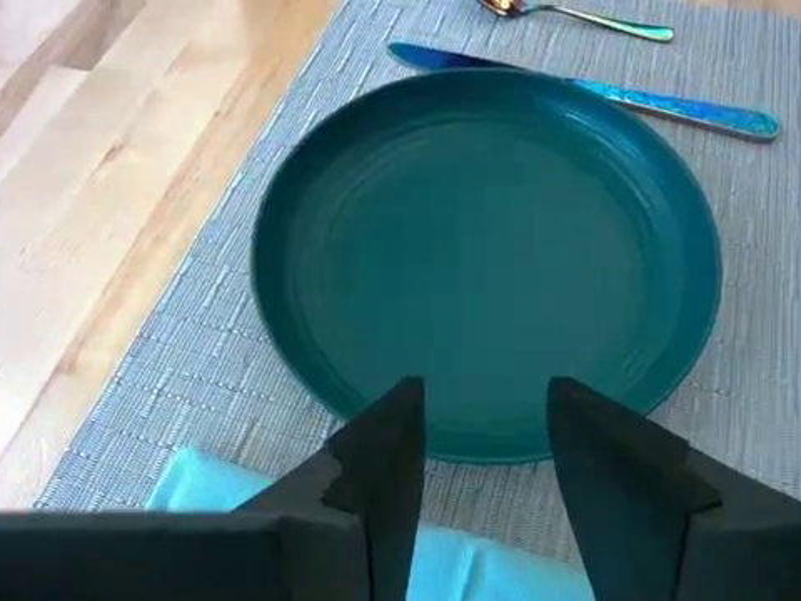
The plate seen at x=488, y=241 is located 17.0 centimeters from the end effector's fingertips.
Measured at the fingertips, my distance to the iridescent knife is 29.1 centimeters.
The approach depth from the fingertips to the thin utensil seen at x=658, y=35 is about 29.7 centimeters.
The left-right offset of the thin utensil seen at x=658, y=35 with respect to the end effector is 13.4 centimeters to the right.
